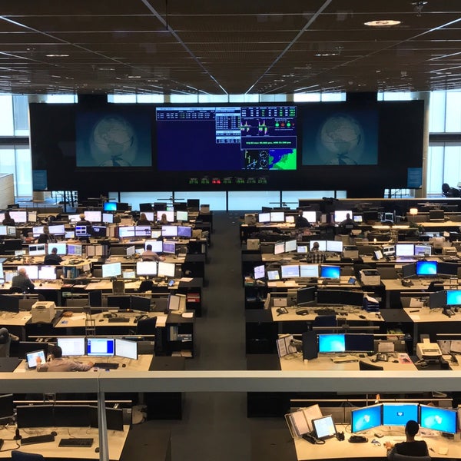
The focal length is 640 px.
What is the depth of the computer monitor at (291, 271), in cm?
1110.9
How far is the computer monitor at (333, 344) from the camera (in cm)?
760.5
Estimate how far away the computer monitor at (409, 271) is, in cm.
1111.7
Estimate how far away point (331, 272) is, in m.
10.961
